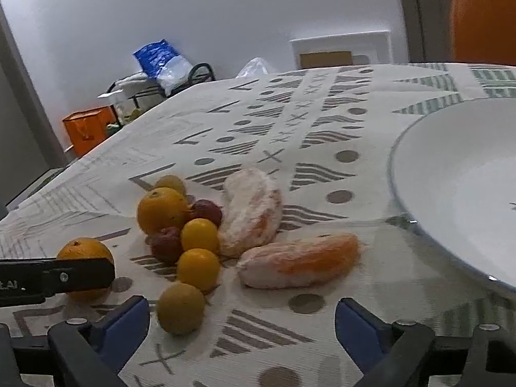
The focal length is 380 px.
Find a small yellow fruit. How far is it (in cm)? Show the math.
Pixel: (180, 308)
Opposite edges: (168, 333), (192, 285)
Span in the image = sqrt((192 - 168)**2 + (333 - 285)**2) = 54 px
Real span ~ 2.9 cm
Distance from the camera = focal length * real span / span in the image = 380 * 2.9 / 54 = 20.4 cm
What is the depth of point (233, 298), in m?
0.208
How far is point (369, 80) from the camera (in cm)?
42.3
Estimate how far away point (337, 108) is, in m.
0.374
